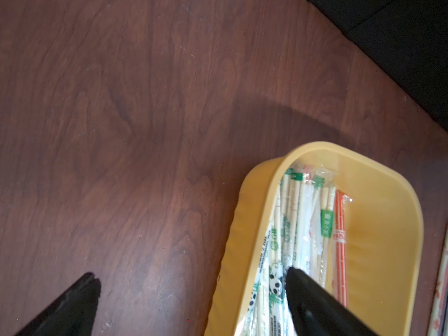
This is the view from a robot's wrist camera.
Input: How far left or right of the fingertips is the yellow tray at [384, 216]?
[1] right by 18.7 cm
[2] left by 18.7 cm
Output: 1
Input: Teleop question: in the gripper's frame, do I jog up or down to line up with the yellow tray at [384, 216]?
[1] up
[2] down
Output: 2
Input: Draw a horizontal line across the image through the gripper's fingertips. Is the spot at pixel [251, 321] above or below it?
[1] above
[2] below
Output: 2
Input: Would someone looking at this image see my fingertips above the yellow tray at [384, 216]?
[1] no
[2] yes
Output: 1
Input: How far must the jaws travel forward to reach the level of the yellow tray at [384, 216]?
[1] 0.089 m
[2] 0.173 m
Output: 1
